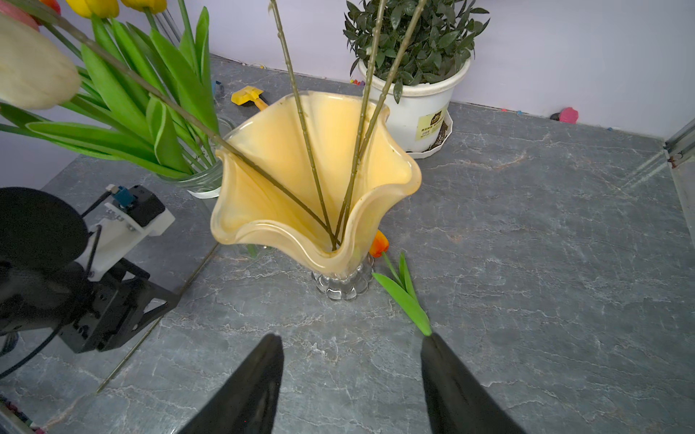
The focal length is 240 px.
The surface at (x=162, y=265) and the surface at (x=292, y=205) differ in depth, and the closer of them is the surface at (x=292, y=205).
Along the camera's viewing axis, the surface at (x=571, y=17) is 0.375 meters out.
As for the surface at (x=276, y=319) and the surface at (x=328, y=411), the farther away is the surface at (x=276, y=319).
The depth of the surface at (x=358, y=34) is 0.357 meters.
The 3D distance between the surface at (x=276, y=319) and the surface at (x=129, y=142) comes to 0.249 meters.
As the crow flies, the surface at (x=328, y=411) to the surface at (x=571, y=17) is 0.624 meters.
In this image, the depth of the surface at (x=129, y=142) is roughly 0.212 meters.
